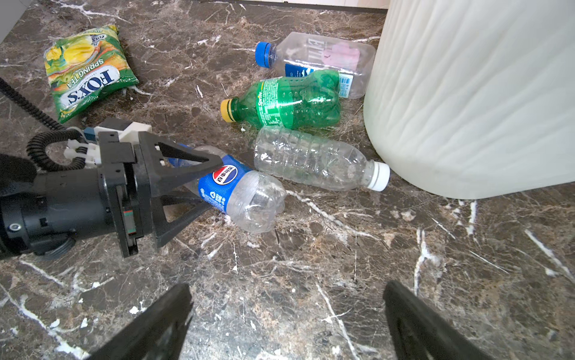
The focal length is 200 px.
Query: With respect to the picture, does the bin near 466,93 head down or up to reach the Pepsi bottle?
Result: down
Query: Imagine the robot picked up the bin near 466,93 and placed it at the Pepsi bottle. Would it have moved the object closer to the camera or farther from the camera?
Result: farther
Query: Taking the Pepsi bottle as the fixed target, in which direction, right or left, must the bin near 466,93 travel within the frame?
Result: left
